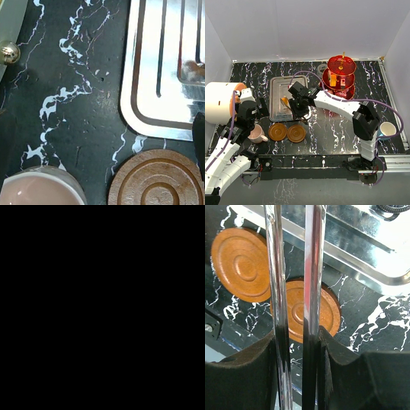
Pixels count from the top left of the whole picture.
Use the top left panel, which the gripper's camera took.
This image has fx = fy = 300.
Please tell me the depth of point (151, 104) as seen from the camera. (in m) A rough figure will do. Answer in a sentence. That's 0.34 m.
What's the z-distance of point (111, 199) from the camera (m)? A rough figure will do. Tell me briefly. 0.31 m.
Is point (63, 198) less than 0.13 m away from where the picture was taken? (Y/N) N.
How far does point (24, 132) lie from the point of view of this shot (m)? A rough figure will do. Answer in a sentence. I'd estimate 0.32 m.
What distance is point (193, 93) from the camera at (m)? A rough figure will do. Answer in a sentence. It's 0.34 m away.
Can you tell how far point (185, 5) is from the camera (m)? A rough figure will do. Tell me briefly. Estimated at 0.35 m.
From where this photo was taken, how far away is point (89, 121) (m)? A rough figure will do. Tell me briefly. Looks like 0.33 m.
